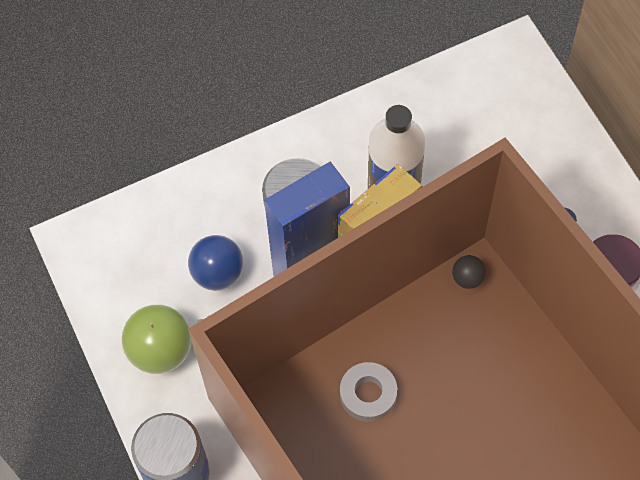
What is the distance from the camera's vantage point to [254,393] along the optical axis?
154.7 centimetres

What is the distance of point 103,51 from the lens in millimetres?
2813

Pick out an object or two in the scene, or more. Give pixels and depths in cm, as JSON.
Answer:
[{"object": "ball", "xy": [215, 262], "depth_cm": 155.4}]

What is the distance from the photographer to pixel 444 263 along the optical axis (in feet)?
5.296

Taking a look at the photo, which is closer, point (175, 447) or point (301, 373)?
point (175, 447)

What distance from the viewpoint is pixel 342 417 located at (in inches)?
60.35

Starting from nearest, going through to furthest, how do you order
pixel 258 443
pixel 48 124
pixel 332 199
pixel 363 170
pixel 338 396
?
pixel 258 443 < pixel 332 199 < pixel 338 396 < pixel 363 170 < pixel 48 124

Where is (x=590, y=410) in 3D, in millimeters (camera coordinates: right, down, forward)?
(311, 196, 1531)

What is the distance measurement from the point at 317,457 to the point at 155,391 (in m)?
0.206

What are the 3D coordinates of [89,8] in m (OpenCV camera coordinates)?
(-0.495, -0.497, 2.861)

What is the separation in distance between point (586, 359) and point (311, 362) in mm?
319

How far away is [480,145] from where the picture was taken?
168.7 centimetres

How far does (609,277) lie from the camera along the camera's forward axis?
136.6 cm

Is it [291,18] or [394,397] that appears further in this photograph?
[291,18]

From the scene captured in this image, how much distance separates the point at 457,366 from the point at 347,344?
0.131 m

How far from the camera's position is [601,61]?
1.865m

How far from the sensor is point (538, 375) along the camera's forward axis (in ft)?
5.087

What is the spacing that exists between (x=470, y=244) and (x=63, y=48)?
4.792 feet
